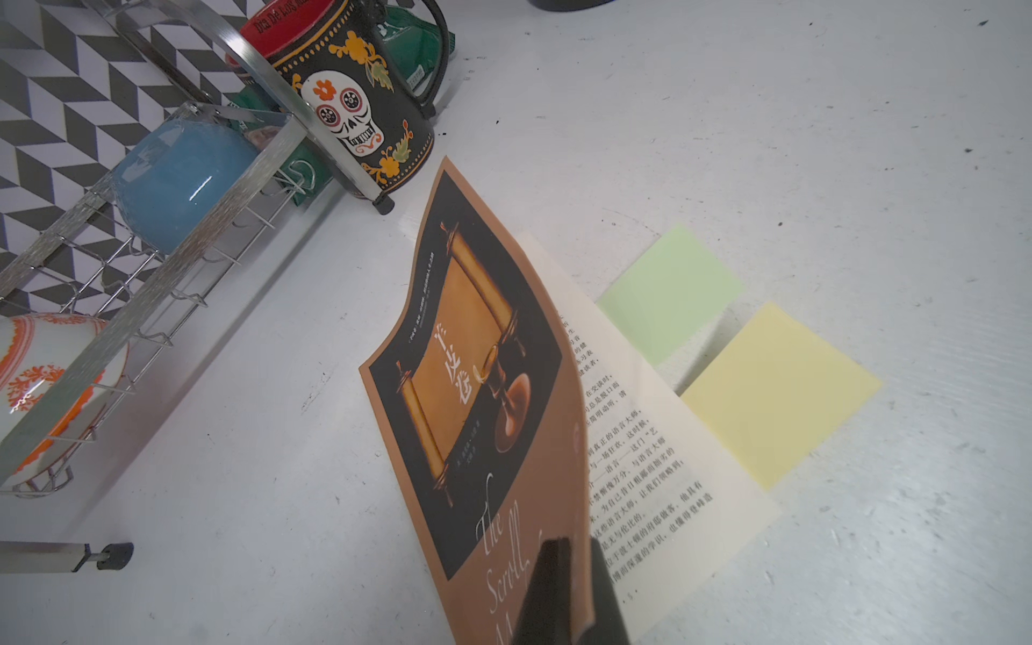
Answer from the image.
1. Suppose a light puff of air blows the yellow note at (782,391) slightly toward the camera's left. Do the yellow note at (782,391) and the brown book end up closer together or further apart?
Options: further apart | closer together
closer together
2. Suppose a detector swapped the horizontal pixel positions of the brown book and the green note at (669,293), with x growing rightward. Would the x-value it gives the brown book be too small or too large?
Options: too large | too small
too large
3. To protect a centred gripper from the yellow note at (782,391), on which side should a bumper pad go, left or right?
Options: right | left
right
